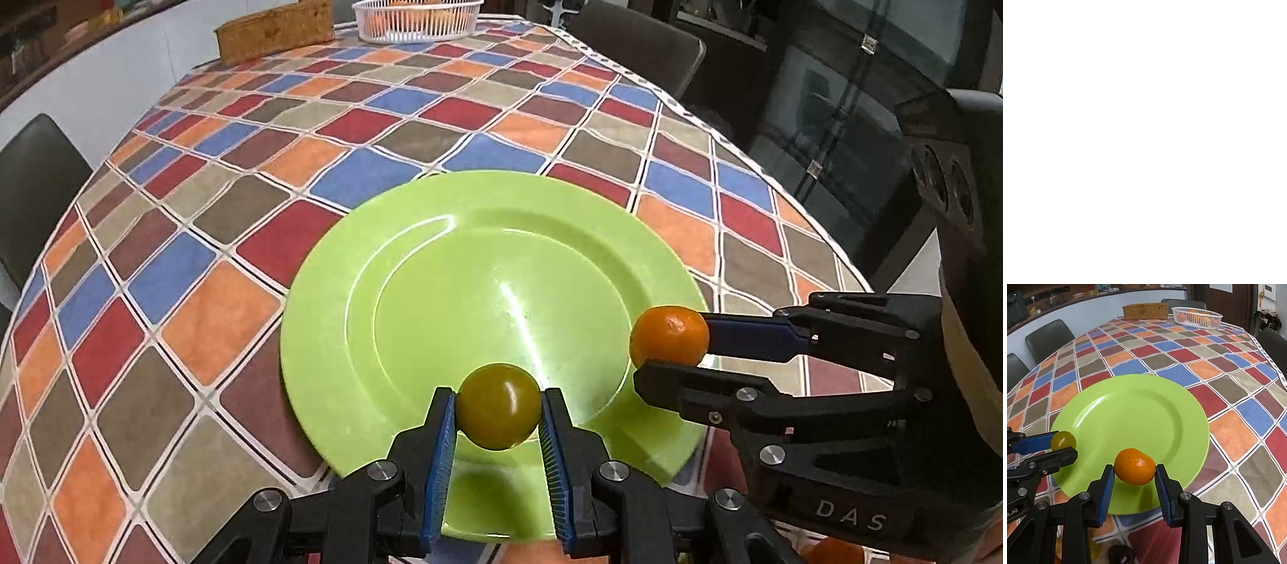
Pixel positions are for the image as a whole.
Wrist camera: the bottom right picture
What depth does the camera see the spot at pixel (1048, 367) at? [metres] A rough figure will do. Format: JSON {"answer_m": 0.40}
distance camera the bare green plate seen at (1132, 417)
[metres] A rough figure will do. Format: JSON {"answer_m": 0.21}
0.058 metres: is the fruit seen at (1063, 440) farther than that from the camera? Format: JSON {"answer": true}
